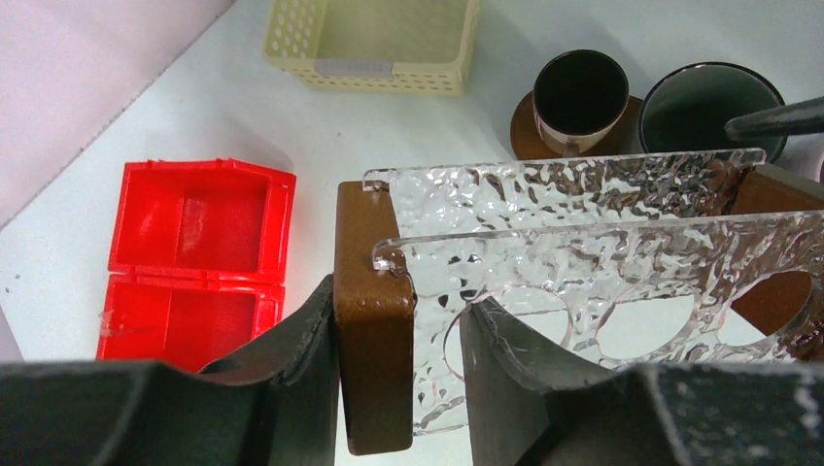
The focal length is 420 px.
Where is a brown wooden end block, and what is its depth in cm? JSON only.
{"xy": [373, 293], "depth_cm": 9.9}
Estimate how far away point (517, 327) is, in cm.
9.4
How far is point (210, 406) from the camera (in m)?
0.044
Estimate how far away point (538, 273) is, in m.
0.118
